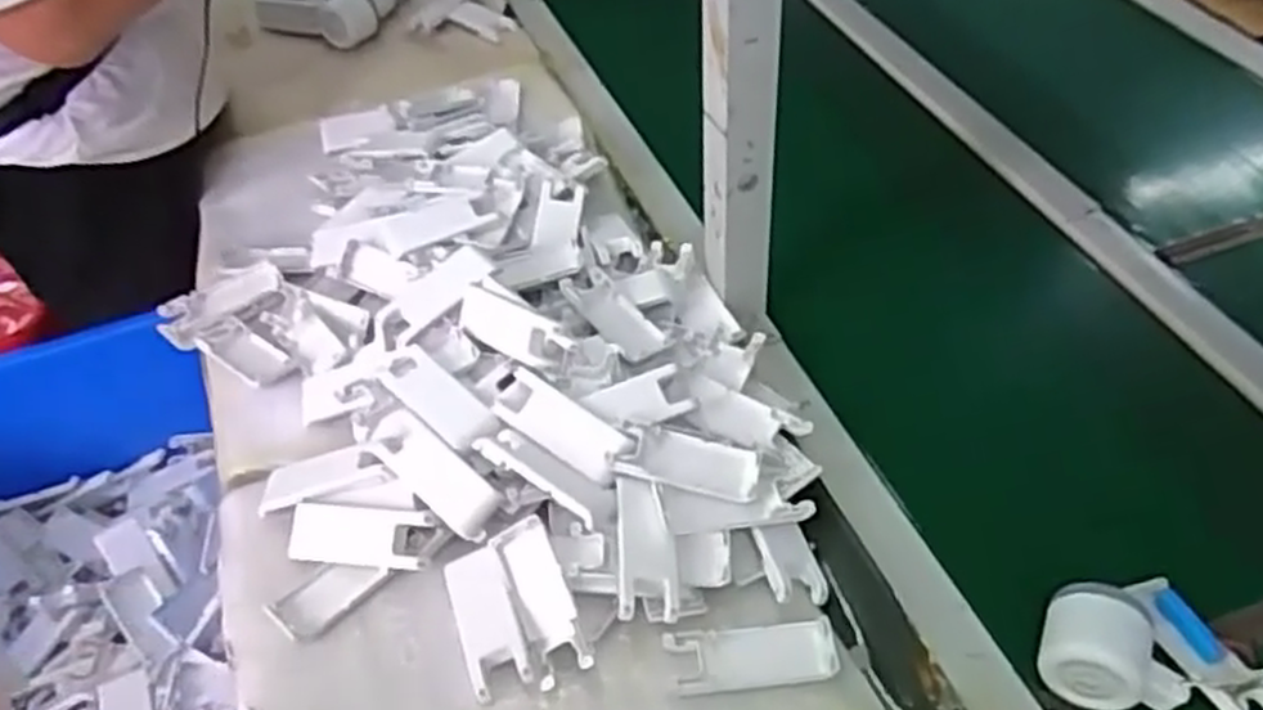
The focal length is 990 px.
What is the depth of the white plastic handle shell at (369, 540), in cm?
68.5
